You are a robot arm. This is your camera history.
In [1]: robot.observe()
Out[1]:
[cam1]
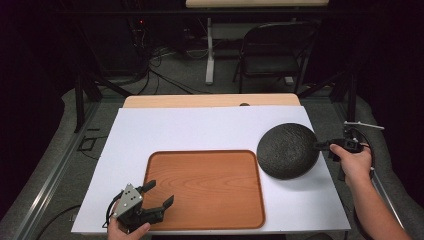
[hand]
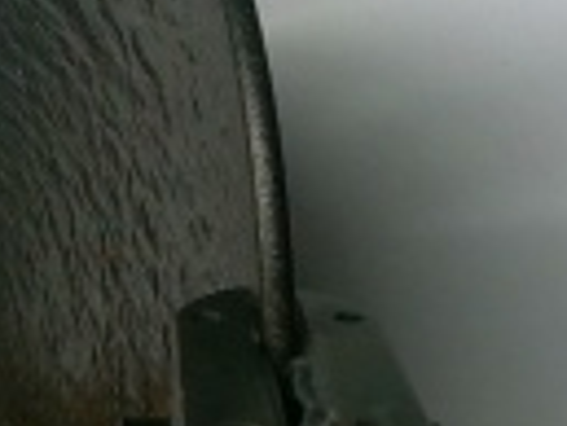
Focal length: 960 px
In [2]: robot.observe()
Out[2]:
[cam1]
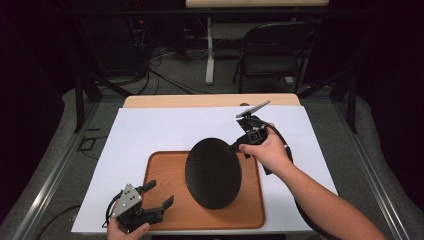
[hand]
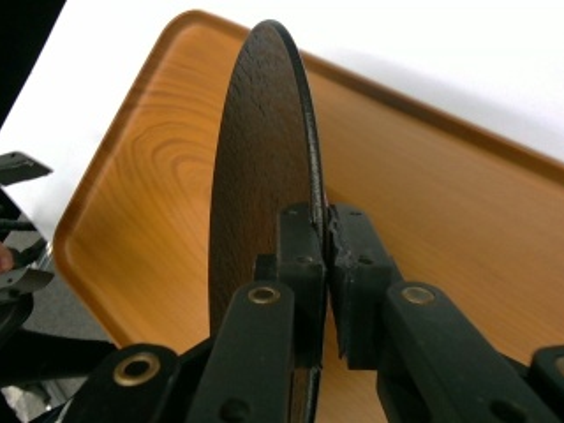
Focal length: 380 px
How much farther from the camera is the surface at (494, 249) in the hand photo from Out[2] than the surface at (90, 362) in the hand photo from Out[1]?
33mm
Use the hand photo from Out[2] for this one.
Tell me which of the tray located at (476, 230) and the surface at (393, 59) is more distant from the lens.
The surface at (393, 59)
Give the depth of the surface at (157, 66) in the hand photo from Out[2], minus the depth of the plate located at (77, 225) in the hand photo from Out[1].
166mm
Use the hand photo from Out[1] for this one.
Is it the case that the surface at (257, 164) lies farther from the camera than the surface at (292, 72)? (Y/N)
N
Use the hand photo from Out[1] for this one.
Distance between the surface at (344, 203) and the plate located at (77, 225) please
58mm
